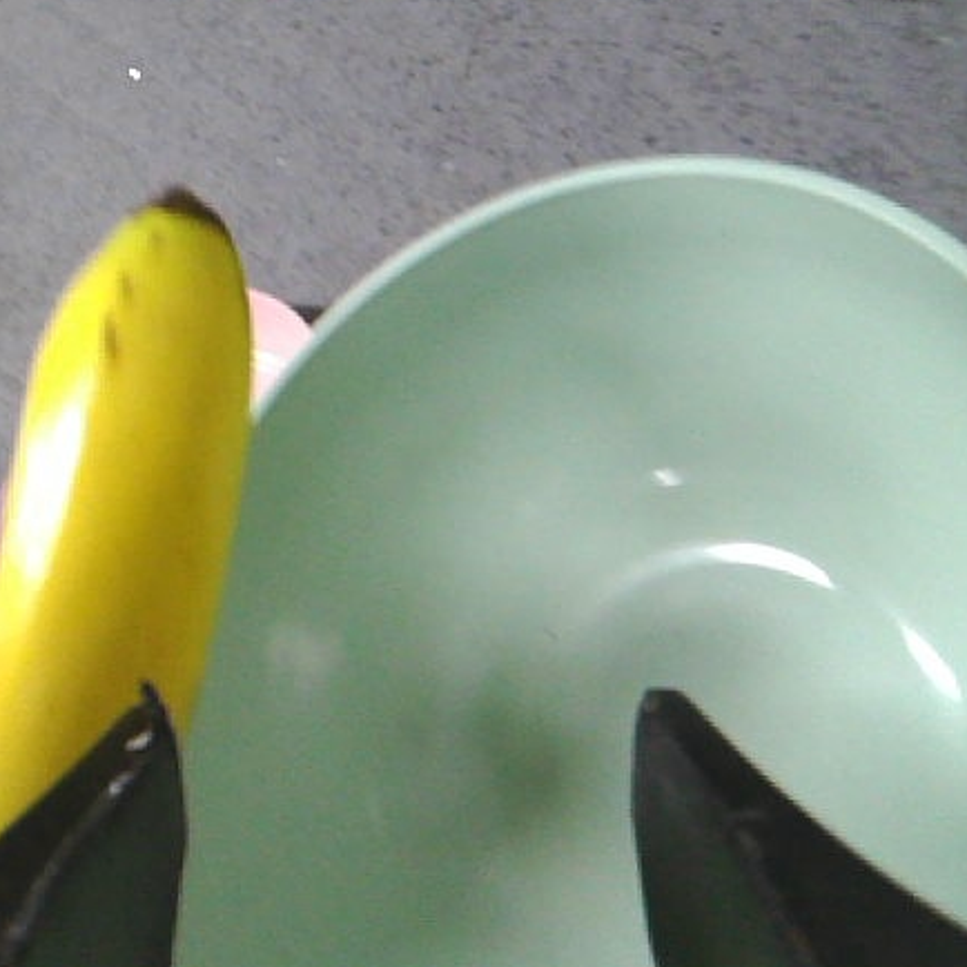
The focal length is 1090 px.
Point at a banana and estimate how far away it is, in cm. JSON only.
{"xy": [99, 602], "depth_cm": 17.1}
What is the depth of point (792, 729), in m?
0.241
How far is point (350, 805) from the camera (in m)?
0.269
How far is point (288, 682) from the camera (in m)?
0.277
